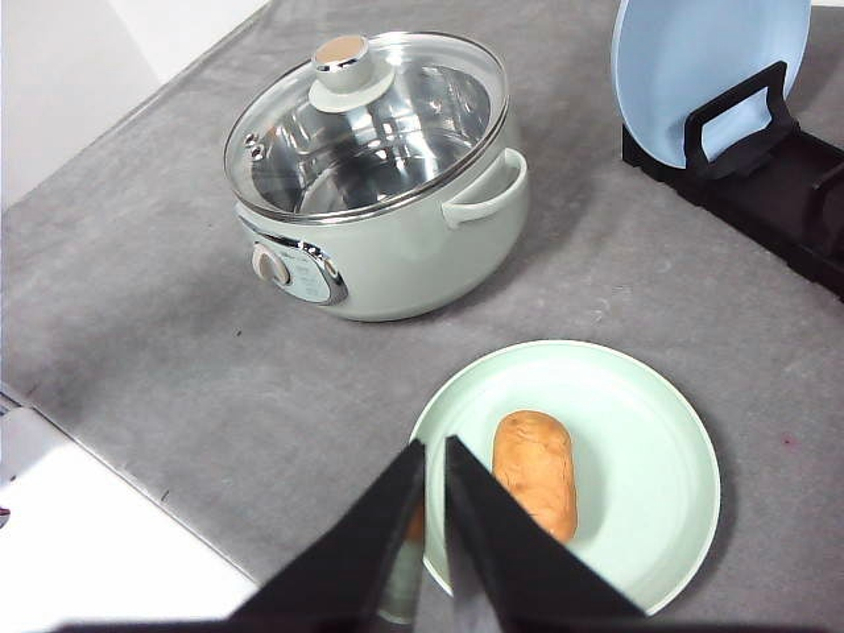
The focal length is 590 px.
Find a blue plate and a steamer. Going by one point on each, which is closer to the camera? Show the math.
Blue plate: pixel (706, 60), depth ≈ 51.4 cm
Steamer: pixel (397, 257), depth ≈ 44.3 cm
Comparison: 44.3 < 51.4
Answer: steamer
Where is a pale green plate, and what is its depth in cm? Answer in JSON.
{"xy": [633, 397], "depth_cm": 41.8}
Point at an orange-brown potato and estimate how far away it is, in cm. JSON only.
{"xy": [537, 472], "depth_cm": 35.8}
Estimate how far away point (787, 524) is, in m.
0.359
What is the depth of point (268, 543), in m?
0.428
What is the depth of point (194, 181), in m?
0.742
